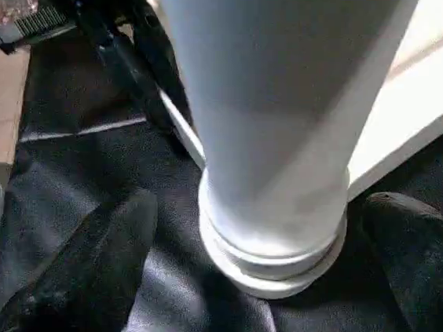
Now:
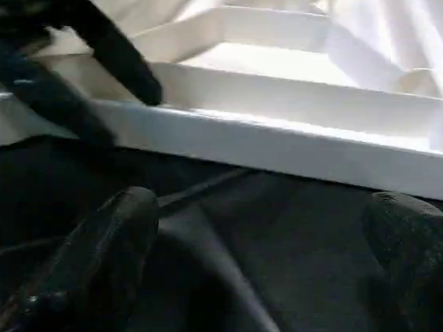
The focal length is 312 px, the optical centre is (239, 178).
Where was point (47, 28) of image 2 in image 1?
out of view
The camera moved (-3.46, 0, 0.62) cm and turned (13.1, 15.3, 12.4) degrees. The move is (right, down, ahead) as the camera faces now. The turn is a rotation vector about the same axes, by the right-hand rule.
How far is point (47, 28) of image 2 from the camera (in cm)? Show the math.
Same point in image 1: out of view, so can't triangulate
Depth by eye ≈ 16.5 cm
